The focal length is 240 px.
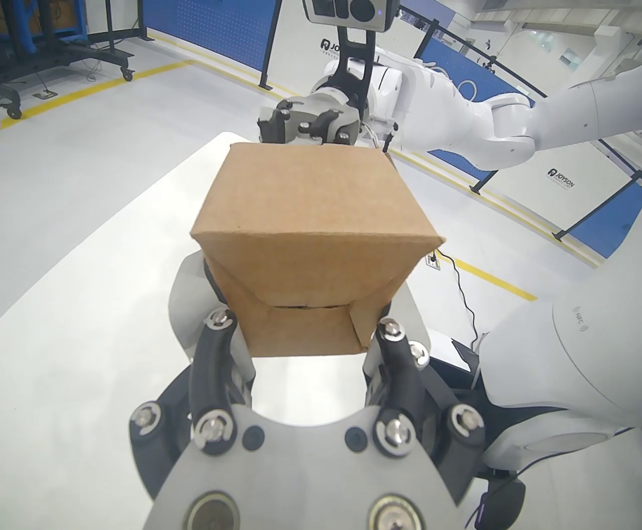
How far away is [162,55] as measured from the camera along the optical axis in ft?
7.853

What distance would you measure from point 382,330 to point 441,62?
3.226 m

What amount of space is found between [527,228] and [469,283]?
1.986 m

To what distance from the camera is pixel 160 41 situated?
102.05 inches

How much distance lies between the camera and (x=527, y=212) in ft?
10.037

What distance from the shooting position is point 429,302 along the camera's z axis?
4.888ft

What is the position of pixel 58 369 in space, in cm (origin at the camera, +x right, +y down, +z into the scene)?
(-28.5, 11.4, 25.4)

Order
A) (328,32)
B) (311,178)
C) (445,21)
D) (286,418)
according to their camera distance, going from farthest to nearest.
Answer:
(445,21), (328,32), (286,418), (311,178)

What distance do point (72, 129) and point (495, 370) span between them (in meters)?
2.243

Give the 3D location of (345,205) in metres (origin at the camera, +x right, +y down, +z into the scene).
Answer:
(0.012, -0.020, 0.074)

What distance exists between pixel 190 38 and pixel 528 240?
4.501m

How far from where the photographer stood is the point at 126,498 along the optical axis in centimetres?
21.4

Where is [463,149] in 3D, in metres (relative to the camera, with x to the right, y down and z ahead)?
(0.246, -0.188, 0.364)

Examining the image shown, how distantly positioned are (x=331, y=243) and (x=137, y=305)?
0.366 m

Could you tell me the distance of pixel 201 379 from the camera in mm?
70

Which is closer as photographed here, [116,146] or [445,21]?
[116,146]

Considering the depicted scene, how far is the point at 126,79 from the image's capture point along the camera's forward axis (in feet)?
6.059

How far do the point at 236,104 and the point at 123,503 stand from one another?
108.10 inches

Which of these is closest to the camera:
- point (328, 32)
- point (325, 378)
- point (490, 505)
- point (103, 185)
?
point (325, 378)

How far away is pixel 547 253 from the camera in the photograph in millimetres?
2643

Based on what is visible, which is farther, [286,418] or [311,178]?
[286,418]

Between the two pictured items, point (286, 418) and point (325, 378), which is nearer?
point (286, 418)

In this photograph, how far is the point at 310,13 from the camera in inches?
6.78
